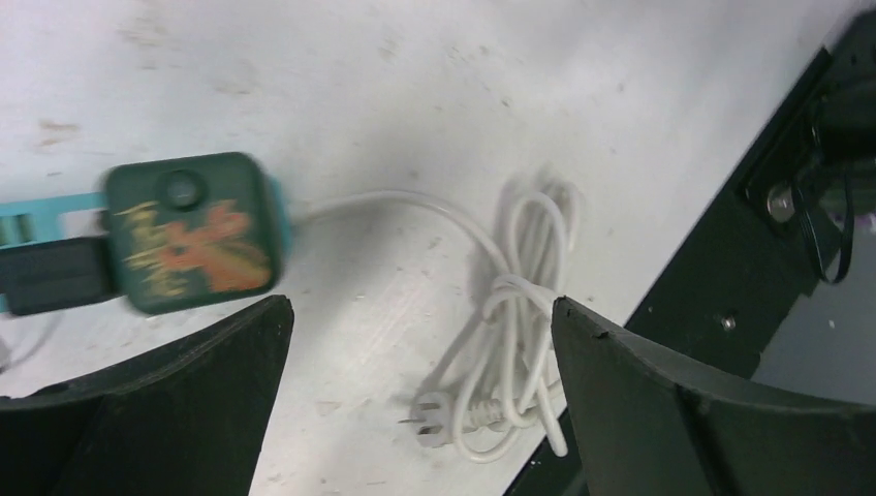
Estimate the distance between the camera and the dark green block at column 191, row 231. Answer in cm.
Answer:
16.5cm
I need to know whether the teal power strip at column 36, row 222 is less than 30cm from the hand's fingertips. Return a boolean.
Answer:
True
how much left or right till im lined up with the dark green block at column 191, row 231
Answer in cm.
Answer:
Left 8.6cm
